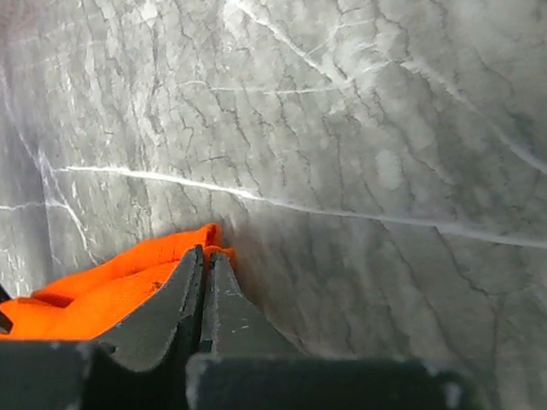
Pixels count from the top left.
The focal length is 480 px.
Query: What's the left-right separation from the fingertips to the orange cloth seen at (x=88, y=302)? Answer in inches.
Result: 2.4 inches left or so.
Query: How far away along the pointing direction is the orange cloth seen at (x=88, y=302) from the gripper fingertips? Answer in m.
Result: 0.028 meters along the approach axis.
